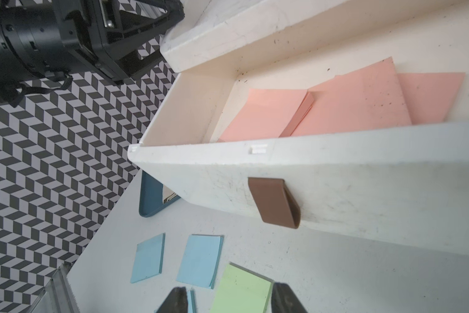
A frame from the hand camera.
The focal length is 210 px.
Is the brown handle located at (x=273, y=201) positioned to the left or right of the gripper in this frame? Right.
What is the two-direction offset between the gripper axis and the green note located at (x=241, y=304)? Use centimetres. 3.3 cm right / 18.4 cm down.
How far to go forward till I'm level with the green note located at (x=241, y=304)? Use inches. ~4.5 in.
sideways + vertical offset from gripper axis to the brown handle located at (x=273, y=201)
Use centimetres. 3.0 cm right / 2.6 cm up.
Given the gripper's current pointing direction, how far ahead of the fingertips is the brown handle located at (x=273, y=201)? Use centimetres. ~3.1 cm.
